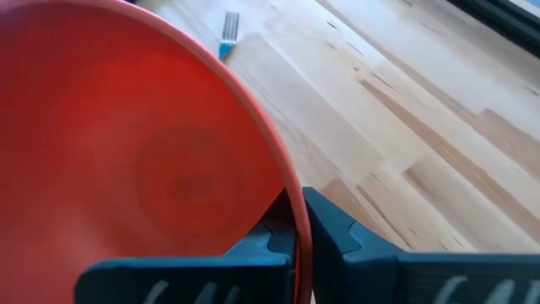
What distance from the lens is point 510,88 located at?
29.7 centimetres

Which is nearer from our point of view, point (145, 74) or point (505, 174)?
point (145, 74)

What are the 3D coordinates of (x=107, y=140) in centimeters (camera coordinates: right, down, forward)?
(-8.5, -0.6, 13.9)

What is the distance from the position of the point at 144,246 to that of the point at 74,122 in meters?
0.07

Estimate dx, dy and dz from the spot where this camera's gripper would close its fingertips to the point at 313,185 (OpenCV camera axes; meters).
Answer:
(0.036, 0.021, 0.225)

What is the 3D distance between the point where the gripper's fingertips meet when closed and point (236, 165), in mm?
39

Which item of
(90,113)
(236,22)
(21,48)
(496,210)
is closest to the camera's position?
(21,48)

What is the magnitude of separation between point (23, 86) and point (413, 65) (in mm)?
359

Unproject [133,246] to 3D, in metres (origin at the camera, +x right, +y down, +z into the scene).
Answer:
(-0.076, 0.050, 0.146)

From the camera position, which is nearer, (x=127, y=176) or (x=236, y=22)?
(x=127, y=176)

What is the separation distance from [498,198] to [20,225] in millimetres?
381

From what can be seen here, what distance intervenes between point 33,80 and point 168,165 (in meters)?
0.07

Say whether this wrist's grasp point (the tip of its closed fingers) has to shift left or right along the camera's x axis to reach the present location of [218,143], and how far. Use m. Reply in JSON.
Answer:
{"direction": "left", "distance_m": 0.038}

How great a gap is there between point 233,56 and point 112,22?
0.32m

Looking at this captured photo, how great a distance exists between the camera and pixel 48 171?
0.441 feet

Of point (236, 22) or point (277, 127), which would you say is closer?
point (277, 127)

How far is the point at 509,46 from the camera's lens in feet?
1.00

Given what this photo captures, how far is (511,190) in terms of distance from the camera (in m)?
0.28

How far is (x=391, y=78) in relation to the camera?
33.6 cm

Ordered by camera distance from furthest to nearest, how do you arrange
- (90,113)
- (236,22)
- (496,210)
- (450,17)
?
(236,22) > (450,17) > (496,210) > (90,113)

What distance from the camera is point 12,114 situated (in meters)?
0.12

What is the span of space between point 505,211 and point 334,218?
0.29 meters

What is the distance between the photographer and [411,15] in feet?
1.13

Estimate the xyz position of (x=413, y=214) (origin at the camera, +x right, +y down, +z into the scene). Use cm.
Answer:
(15.1, 6.7, 29.8)

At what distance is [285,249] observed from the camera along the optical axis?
6.2 centimetres

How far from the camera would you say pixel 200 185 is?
0.14 m

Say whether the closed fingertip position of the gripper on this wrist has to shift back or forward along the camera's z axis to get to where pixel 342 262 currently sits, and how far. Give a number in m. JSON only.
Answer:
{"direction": "back", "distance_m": 0.051}
